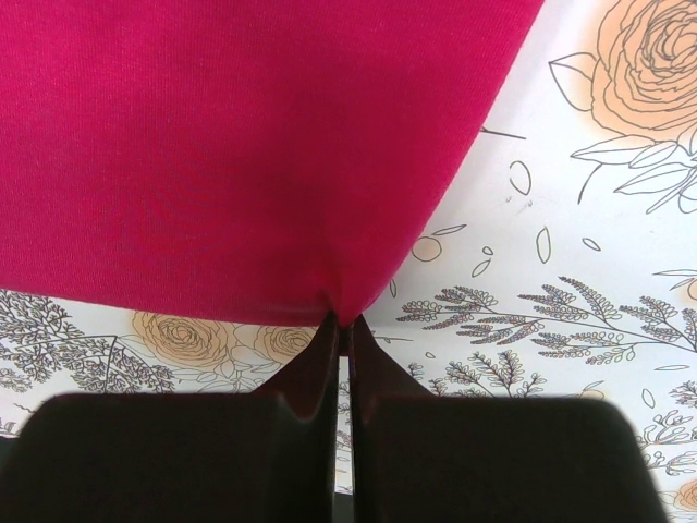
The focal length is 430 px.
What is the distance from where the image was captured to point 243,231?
12.7 cm

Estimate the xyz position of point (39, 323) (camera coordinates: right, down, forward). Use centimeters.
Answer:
(-12.1, 2.2, 16.6)

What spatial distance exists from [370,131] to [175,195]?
2.27 inches

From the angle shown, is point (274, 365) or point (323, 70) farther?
point (274, 365)

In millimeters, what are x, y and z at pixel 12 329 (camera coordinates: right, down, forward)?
(-135, 25, 170)

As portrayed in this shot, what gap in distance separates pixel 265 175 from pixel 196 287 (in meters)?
0.048

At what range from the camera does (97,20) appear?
0.094 m

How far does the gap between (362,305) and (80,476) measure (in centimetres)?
11.2

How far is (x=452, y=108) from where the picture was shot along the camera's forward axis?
4.03 inches

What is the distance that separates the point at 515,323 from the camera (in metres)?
0.147

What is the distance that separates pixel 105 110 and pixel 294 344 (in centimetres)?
9.8

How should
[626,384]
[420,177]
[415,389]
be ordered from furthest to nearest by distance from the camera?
[626,384]
[420,177]
[415,389]

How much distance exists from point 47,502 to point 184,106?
0.314 feet

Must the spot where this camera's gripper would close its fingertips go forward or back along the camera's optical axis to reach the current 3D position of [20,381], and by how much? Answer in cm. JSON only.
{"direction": "forward", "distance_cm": 4.2}

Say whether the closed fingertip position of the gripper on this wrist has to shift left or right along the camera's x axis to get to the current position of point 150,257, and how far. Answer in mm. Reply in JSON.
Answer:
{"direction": "left", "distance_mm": 60}

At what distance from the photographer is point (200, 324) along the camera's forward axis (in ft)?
0.521

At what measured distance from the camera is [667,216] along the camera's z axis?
0.388ft

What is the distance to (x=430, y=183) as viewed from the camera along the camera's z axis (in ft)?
0.374

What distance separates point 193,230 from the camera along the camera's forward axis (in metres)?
0.127

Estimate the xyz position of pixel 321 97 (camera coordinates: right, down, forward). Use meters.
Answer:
(-0.006, -0.041, 0.102)

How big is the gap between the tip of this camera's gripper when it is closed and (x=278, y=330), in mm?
26

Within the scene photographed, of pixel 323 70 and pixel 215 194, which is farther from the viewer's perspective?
pixel 215 194

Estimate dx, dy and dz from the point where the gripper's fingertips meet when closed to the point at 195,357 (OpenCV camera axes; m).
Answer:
(-0.060, 0.018, 0.022)

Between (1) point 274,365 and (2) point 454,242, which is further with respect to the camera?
(1) point 274,365

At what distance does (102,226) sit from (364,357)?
0.088m

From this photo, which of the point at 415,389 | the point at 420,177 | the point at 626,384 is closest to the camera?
the point at 415,389

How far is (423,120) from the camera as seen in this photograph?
10.4 centimetres
